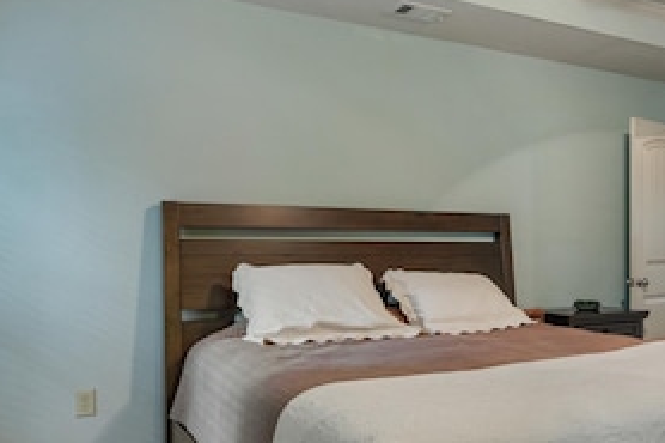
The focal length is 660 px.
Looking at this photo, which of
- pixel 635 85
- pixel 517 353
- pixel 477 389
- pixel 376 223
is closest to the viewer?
pixel 477 389

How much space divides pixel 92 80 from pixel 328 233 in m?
1.30

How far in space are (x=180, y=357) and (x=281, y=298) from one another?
1.94 feet

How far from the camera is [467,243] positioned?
3892 millimetres

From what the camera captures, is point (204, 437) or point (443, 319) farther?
point (443, 319)

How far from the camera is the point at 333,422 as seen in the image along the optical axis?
1625mm

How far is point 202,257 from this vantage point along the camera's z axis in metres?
3.31

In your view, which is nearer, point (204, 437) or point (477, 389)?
point (477, 389)

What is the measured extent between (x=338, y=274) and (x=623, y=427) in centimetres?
179

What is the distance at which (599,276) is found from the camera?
14.2 ft

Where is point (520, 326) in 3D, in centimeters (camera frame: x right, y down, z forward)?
(94, 52, 317)

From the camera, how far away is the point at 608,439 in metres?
1.54

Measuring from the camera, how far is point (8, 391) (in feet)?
10.1

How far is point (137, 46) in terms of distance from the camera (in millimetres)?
3337

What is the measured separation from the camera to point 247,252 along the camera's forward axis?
11.2 ft

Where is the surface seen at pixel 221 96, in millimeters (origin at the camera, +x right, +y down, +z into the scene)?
(-516, -609, 3463)

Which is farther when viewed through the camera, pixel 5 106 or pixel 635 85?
pixel 635 85

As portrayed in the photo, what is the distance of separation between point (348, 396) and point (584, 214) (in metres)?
3.10

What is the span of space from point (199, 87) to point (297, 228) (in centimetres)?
83

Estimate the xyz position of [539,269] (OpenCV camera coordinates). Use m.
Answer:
(1.36, 0.31, 4.16)

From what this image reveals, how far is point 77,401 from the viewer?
318 cm

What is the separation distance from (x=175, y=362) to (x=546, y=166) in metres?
2.54

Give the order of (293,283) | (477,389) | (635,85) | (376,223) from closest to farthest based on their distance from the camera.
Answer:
(477,389) < (293,283) < (376,223) < (635,85)
